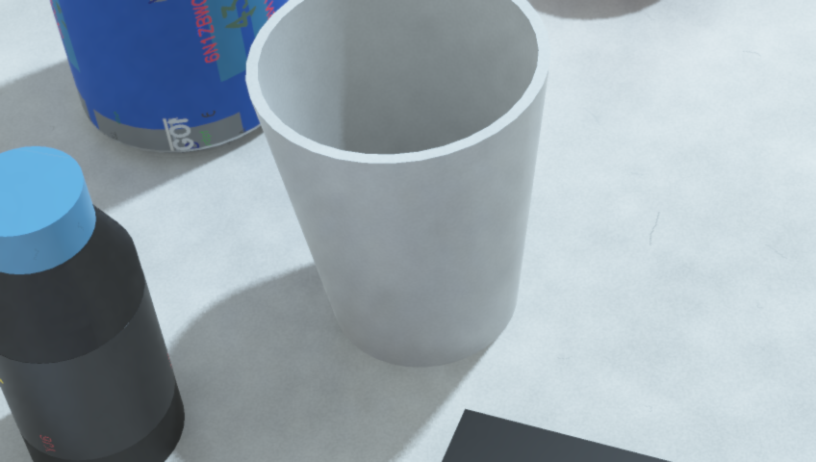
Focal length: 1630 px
The distance of the bottle @ x=78, y=322 from the spot at x=321, y=159 is about 70 mm.
In this image, the depth of the cup @ x=414, y=215 is roughly 399 mm.
Along the camera's viewing axis, the bottle @ x=78, y=322 is 390 mm out.
How much farther the spot at x=40, y=32 is than the spot at x=321, y=159 from the camera: 187 mm.
The distance from the camera to the spot at x=52, y=461 is 429 mm.
The z-distance from the camera to the spot at x=362, y=270 is 423 mm.
For the spot at x=364, y=258 versus the spot at x=653, y=37, the deeper object is the spot at x=653, y=37.
